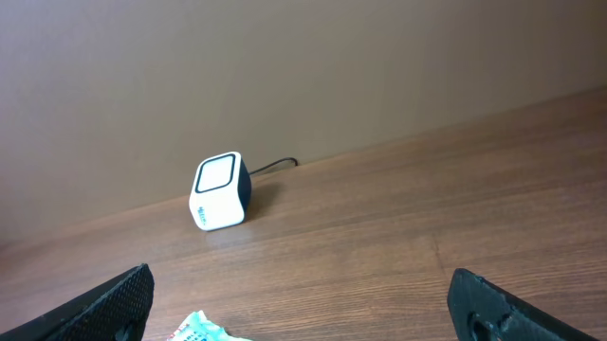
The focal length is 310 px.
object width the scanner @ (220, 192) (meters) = 0.11
